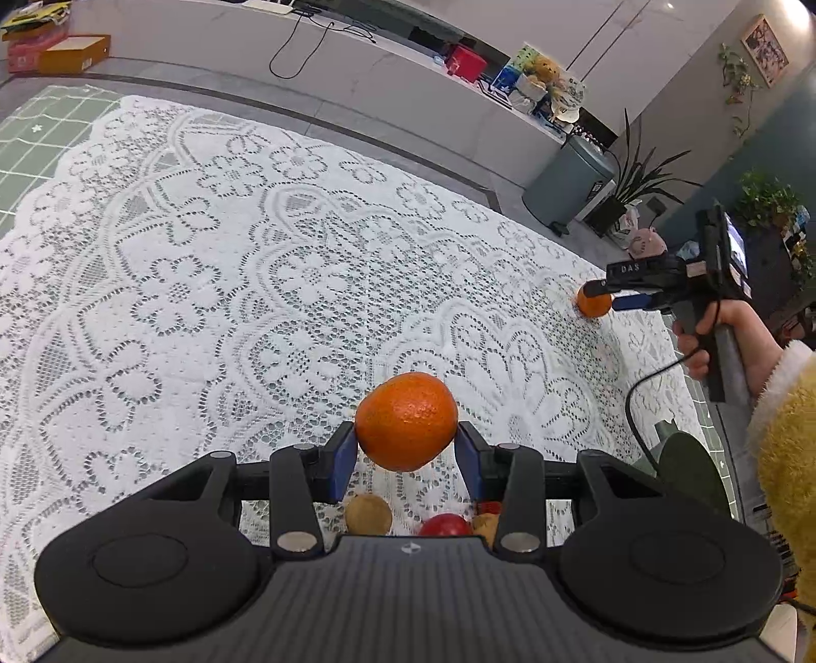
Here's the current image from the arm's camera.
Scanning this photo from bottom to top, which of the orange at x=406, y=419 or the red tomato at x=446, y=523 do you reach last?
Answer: the orange
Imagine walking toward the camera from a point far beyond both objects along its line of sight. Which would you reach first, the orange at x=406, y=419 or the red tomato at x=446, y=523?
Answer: the red tomato
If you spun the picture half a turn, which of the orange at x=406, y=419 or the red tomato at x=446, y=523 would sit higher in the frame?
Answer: the red tomato
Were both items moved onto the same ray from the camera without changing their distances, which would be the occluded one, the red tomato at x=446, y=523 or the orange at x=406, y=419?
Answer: the red tomato
